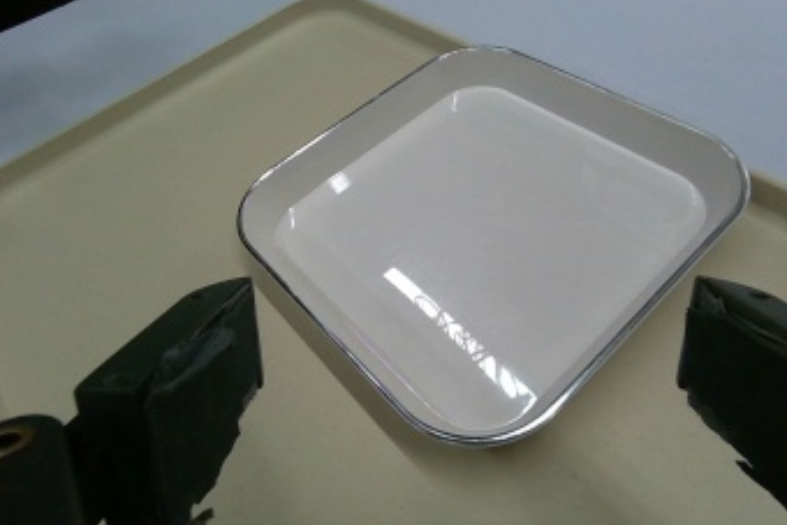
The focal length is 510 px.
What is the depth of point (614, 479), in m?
0.143
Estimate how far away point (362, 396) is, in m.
0.170
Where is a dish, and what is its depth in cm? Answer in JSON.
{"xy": [494, 243], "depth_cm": 19.7}
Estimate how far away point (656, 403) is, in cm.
15.3
